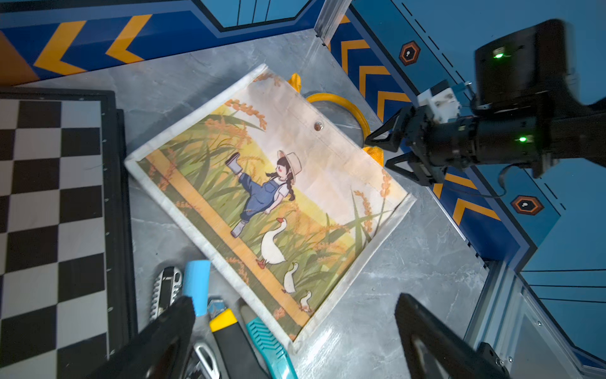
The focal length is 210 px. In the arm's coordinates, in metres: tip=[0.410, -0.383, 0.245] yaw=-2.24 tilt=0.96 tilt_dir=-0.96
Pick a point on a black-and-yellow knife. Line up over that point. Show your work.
Black-and-yellow knife: at (229, 338)
Spot straight below the gripper: (233, 295)
Offset right in the picture ≈ -0.001 m
Offset up in the picture ≈ -0.044 m
Picture right, in the arm's axes = (cos(yaw), sin(yaw)) = (cos(-2.24), sin(-2.24)) = (-0.620, -0.784)
Picture up, in the arm's axes = (-sin(yaw), cos(yaw)) = (0.784, -0.620)
Move = offset right × picture right + offset up × picture up = -0.001 × (-0.620, -0.784) + (-0.044) × (0.784, -0.620) = (-0.034, 0.028) m
Target = tip + move = (0.410, -0.383) + (-0.034, 0.028) = (0.376, -0.355) m
Distance to move = √((-0.034)² + 0.028²) = 0.044 m
Lined up before the move (within 0.02 m)? 0.044 ≥ 0.02, so no
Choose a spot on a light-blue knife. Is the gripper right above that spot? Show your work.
Light-blue knife: at (197, 282)
Spot straight below the gripper: (233, 295)
Offset right in the picture ≈ -0.048 m
Offset up in the picture ≈ 0.013 m
Picture right, in the arm's axes = (cos(yaw), sin(yaw)) = (cos(-2.24), sin(-2.24)) = (-0.620, -0.784)
Picture up, in the arm's axes = (-sin(yaw), cos(yaw)) = (0.784, -0.620)
Move = offset right × picture right + offset up × picture up = -0.048 × (-0.620, -0.784) + 0.013 × (0.784, -0.620) = (0.040, 0.030) m
Target = tip + move = (0.410, -0.383) + (0.040, 0.030) = (0.450, -0.353) m
Distance to move = √(0.040² + 0.030²) = 0.050 m
Lined up (within 0.02 m)? 0.050 ≥ 0.02, so no
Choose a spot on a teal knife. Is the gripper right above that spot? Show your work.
Teal knife: at (268, 344)
Spot straight below the gripper: (233, 295)
Offset right in the picture ≈ 0.049 m
Offset up in the picture ≈ -0.053 m
Picture right, in the arm's axes = (cos(yaw), sin(yaw)) = (cos(-2.24), sin(-2.24)) = (-0.620, -0.784)
Picture up, in the arm's axes = (-sin(yaw), cos(yaw)) = (0.784, -0.620)
Move = offset right × picture right + offset up × picture up = 0.049 × (-0.620, -0.784) + (-0.053) × (0.784, -0.620) = (-0.072, -0.006) m
Target = tip + move = (0.410, -0.383) + (-0.072, -0.006) = (0.338, -0.389) m
Distance to move = √((-0.072)² + (-0.006)²) = 0.072 m
Lined up (within 0.02 m)? 0.072 ≥ 0.02, so no
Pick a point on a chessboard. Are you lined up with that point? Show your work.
Chessboard: at (49, 213)
Spot straight below the gripper: (233, 295)
Offset right in the picture ≈ -0.197 m
Offset up in the picture ≈ 0.073 m
Picture right, in the arm's axes = (cos(yaw), sin(yaw)) = (cos(-2.24), sin(-2.24)) = (-0.620, -0.784)
Picture up, in the arm's axes = (-sin(yaw), cos(yaw)) = (0.784, -0.620)
Move = offset right × picture right + offset up × picture up = -0.197 × (-0.620, -0.784) + 0.073 × (0.784, -0.620) = (0.179, 0.109) m
Target = tip + move = (0.410, -0.383) + (0.179, 0.109) = (0.589, -0.274) m
Distance to move = √(0.179² + 0.109²) = 0.210 m
Lined up (within 0.02 m)? 0.210 ≥ 0.02, so no
